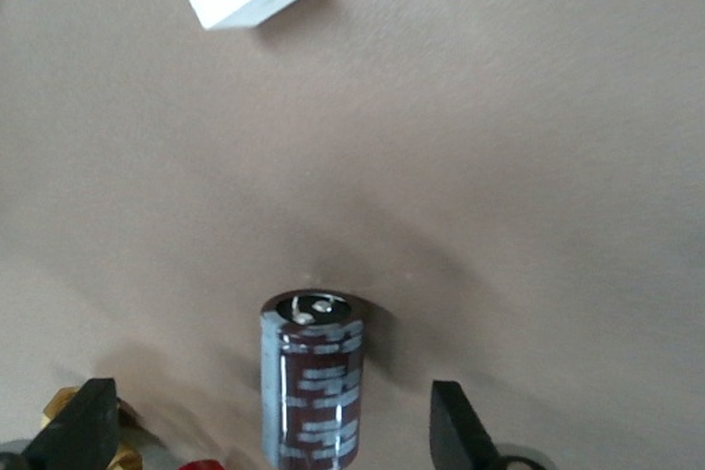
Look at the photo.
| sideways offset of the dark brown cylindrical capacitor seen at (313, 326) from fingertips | Right 1.2 cm. |
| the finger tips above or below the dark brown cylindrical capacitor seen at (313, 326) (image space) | Below. |
